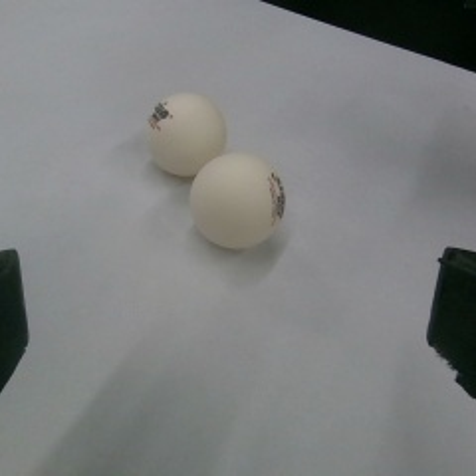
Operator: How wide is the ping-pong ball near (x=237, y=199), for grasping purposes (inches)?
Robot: About 1.4 in
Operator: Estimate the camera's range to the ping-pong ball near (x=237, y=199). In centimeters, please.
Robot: About 16.4 cm
